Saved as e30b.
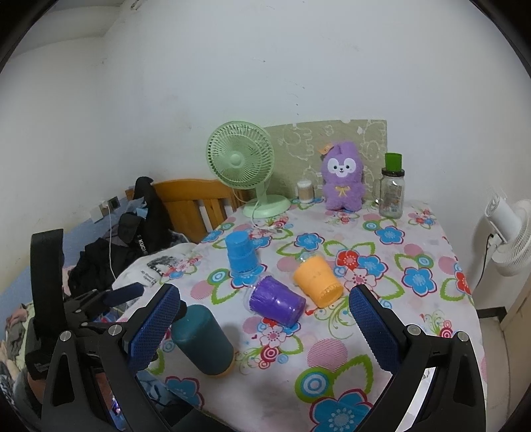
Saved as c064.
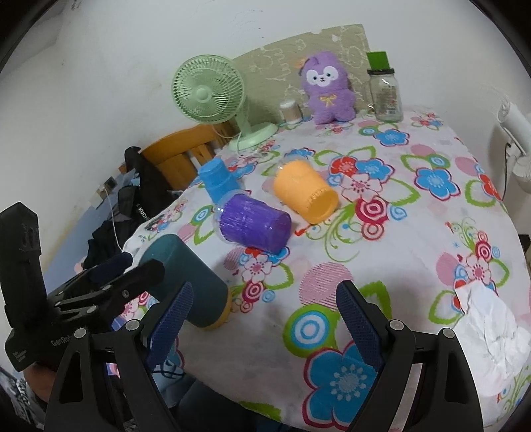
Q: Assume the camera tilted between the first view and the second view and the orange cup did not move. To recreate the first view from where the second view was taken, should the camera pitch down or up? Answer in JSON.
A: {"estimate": "up"}
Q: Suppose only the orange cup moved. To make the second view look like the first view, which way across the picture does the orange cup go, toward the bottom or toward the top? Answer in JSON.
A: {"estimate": "toward the bottom"}
